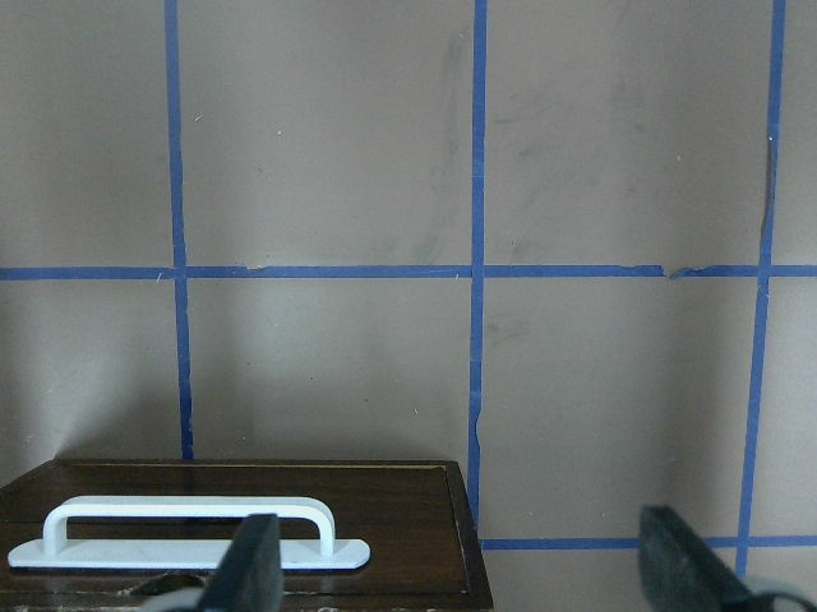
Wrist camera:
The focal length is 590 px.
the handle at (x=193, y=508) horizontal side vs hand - left
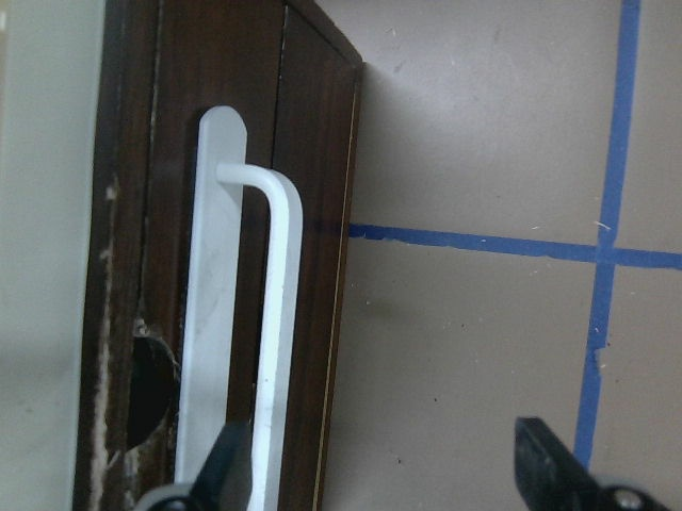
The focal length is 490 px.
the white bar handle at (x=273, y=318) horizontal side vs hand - left
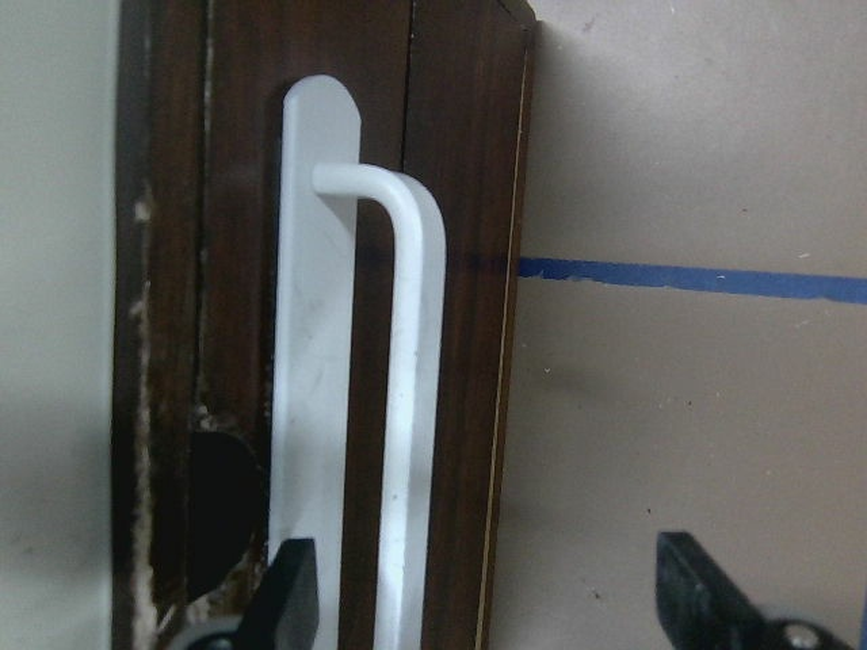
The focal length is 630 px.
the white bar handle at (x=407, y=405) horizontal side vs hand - left
